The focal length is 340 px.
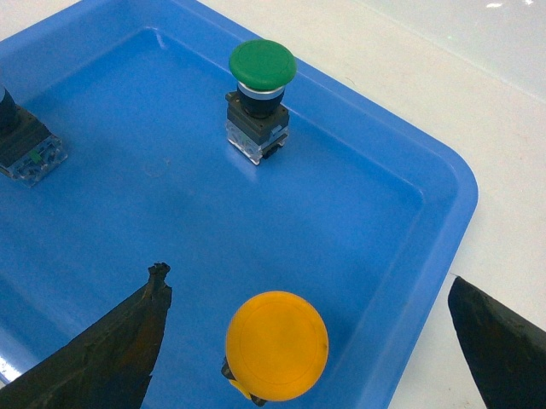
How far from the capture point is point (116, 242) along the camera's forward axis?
20.6 centimetres

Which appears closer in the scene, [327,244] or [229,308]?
[229,308]

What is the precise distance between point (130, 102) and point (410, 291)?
0.767 feet

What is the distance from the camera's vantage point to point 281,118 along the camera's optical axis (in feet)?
0.711

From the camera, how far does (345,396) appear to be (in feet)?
0.540

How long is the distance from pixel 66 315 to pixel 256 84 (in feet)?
0.526

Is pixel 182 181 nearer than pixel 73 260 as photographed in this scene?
No

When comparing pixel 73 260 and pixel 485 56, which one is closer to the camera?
pixel 73 260

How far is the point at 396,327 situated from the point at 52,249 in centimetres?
19.7

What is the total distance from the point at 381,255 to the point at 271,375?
0.438ft

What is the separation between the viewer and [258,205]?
0.230m

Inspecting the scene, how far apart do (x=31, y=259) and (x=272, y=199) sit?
14.6 centimetres

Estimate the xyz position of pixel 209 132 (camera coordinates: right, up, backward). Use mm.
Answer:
(-50, 59, -252)

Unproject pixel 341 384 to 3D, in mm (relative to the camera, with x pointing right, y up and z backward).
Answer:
(33, -87, -174)

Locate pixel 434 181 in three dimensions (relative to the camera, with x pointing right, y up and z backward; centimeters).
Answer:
(11.1, 2.3, -24.0)

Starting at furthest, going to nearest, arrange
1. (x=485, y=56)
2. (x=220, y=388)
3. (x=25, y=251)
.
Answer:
(x=485, y=56) > (x=25, y=251) > (x=220, y=388)

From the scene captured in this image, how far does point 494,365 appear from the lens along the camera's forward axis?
83 millimetres

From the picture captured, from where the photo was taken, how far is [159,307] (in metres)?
0.092

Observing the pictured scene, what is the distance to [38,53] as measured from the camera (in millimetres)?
242

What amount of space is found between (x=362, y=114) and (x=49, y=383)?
0.233 metres

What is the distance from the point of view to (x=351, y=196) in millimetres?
243

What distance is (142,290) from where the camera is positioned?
9.0 centimetres

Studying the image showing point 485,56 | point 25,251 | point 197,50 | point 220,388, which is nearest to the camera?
point 220,388
